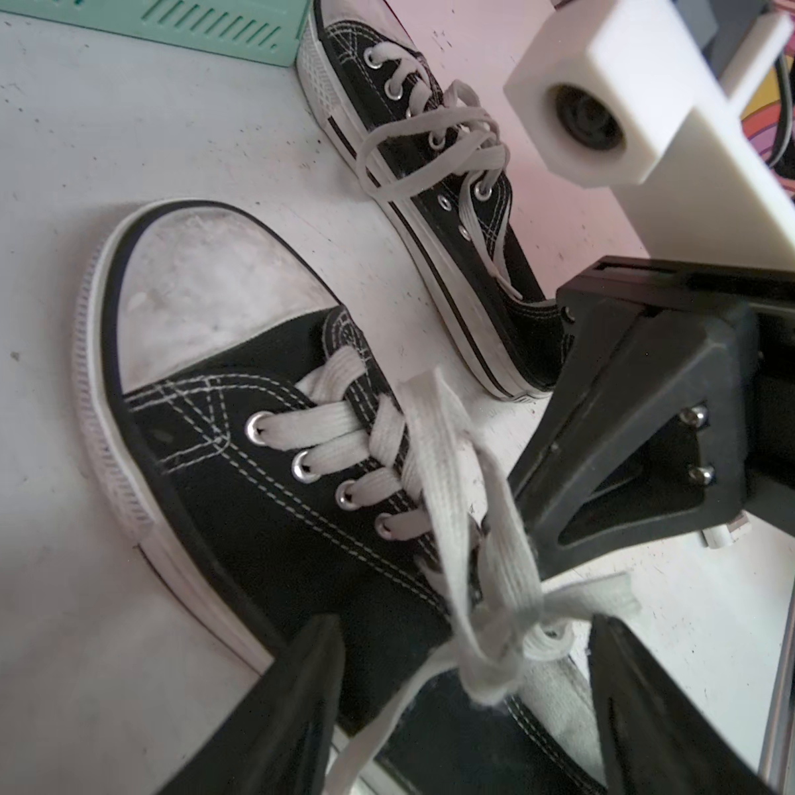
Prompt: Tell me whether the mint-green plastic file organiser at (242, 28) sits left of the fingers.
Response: yes

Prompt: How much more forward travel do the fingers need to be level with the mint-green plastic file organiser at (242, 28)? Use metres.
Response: 0.198 m

